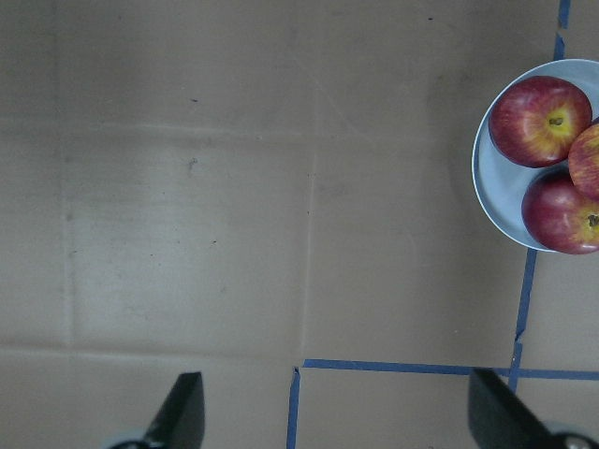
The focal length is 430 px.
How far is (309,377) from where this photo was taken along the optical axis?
1.535ft

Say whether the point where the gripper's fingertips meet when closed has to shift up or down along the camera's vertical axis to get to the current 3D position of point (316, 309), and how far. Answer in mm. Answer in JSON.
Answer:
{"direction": "down", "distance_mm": 32}

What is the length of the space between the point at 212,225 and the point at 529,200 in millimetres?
309

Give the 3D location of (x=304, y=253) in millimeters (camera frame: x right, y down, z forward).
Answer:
(-1, 33, 446)

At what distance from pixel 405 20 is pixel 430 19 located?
0.02 m

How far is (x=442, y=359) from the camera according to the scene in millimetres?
465

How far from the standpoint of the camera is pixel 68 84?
41.6cm

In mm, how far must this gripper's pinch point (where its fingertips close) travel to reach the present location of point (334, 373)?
326

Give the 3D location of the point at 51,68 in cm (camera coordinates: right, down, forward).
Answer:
(-24.3, -14.7, 41.4)

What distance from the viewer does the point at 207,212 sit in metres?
0.44

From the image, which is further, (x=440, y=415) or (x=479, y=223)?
(x=440, y=415)

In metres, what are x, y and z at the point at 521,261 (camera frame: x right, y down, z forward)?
(0.225, 0.041, 0.448)

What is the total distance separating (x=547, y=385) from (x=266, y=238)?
0.35 m

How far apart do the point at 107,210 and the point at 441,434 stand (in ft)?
1.42

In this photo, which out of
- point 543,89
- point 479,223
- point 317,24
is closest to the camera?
point 543,89

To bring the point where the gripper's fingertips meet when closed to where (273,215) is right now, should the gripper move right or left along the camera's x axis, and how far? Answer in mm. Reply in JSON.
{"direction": "left", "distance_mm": 43}

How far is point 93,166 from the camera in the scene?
1.408 ft

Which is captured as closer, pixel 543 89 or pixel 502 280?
pixel 543 89

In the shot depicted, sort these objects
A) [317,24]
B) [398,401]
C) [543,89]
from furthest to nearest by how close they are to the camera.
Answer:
[398,401] → [317,24] → [543,89]

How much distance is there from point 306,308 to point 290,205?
0.11 meters

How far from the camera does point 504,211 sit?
0.43 m

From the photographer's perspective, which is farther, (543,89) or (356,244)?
(356,244)

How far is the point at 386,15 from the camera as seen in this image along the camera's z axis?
0.41 meters

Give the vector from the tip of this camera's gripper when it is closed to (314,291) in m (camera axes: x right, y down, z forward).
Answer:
(-0.001, 0.013, 0.293)

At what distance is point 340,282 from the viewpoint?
0.45m

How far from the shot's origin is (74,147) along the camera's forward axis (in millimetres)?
426

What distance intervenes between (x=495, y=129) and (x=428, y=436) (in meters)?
0.34
